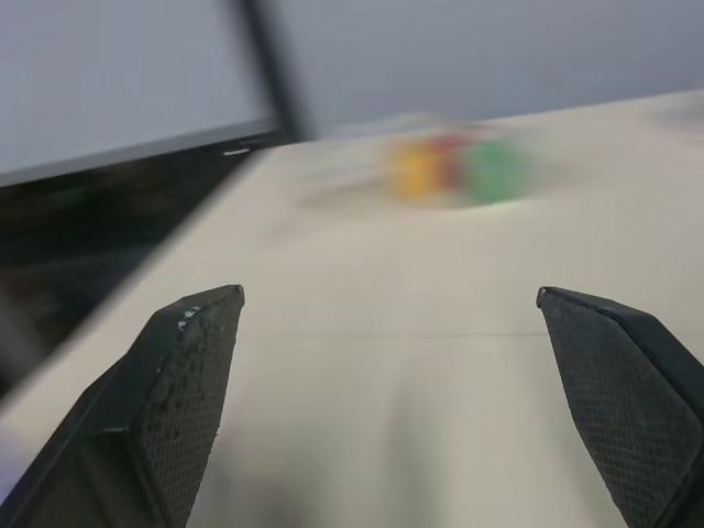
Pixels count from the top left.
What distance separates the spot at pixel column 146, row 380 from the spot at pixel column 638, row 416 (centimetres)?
Just about 7 centimetres.
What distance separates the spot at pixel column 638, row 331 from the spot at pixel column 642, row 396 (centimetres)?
Just about 1 centimetre.
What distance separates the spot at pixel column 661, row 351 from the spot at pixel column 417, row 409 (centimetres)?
Just about 16 centimetres.
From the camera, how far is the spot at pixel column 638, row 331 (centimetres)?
The depth is 7 centimetres.
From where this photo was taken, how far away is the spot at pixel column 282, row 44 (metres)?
That's 0.81 metres.
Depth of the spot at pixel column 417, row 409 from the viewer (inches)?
Estimated at 8 inches.
